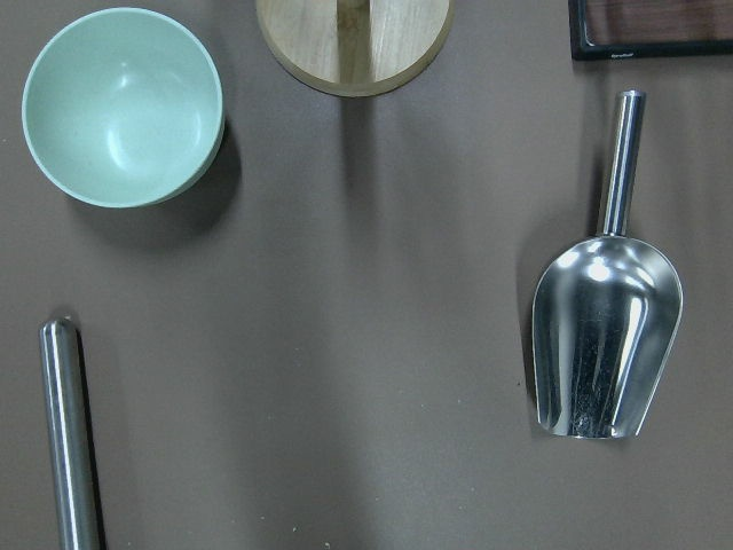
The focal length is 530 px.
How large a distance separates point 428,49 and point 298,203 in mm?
148

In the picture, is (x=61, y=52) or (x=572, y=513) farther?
(x=572, y=513)

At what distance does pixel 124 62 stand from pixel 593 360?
39.3 centimetres

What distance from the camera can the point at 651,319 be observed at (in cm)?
35.0

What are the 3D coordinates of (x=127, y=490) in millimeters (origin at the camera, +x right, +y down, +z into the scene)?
(-178, 161, 391)

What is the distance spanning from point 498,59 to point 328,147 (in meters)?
0.144

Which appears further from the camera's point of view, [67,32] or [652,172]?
[652,172]

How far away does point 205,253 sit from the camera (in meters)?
0.397

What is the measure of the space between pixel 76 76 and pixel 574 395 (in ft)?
1.353

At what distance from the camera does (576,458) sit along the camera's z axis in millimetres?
382

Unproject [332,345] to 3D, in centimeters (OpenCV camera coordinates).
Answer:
(-2.6, 5.3, 39.1)

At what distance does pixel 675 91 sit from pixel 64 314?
1.592 feet

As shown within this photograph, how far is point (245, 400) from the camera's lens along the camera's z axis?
0.391 meters

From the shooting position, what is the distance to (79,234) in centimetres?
40.0

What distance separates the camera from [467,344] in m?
0.388

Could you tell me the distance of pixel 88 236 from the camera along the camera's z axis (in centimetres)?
40.0

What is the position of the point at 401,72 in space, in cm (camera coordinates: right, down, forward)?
(2.5, -14.7, 38.9)

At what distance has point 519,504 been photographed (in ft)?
1.253

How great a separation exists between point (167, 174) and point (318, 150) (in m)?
0.114

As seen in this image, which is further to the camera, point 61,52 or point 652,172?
point 652,172

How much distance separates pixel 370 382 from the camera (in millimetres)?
389
